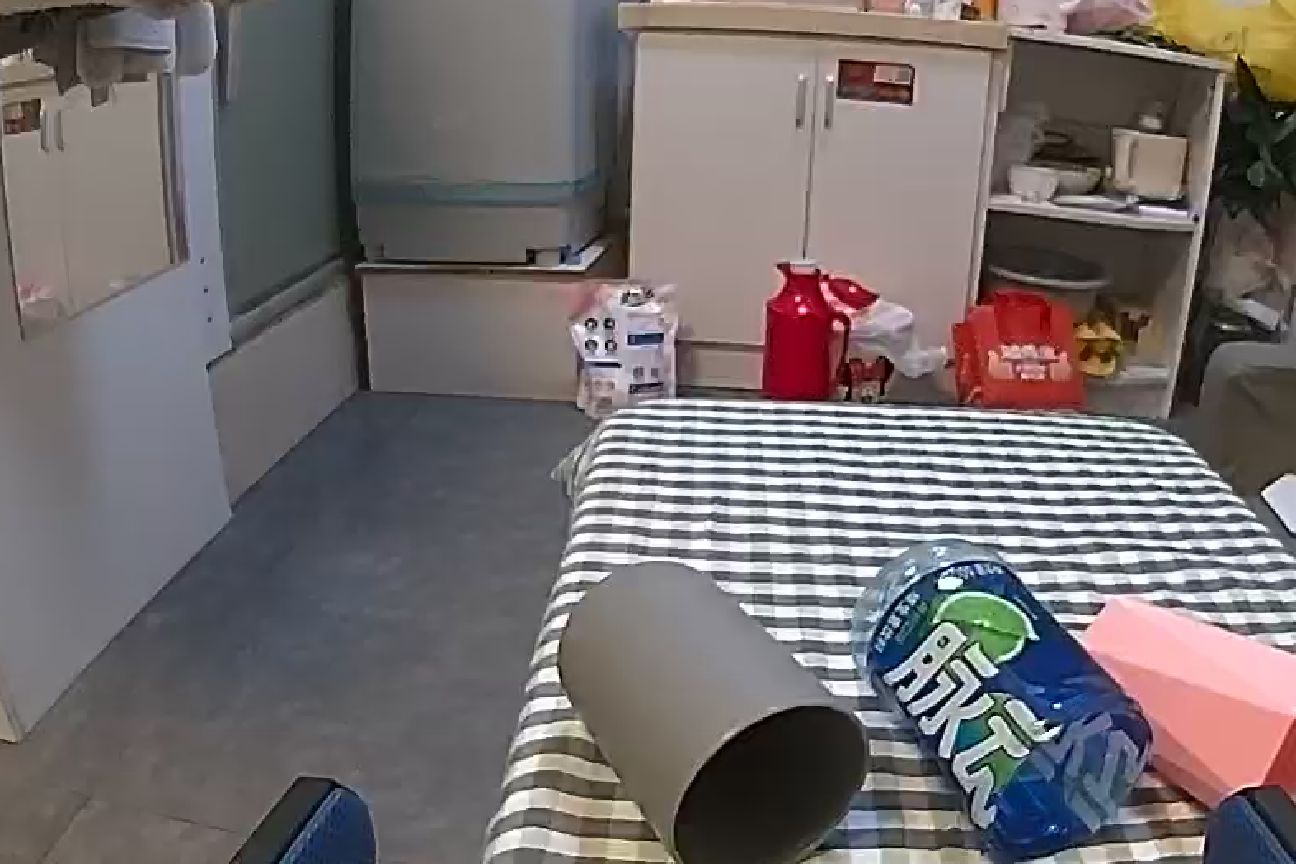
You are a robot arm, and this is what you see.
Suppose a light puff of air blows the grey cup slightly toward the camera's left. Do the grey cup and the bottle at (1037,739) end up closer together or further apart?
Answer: further apart
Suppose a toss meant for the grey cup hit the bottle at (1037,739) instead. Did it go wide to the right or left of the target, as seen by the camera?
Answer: right
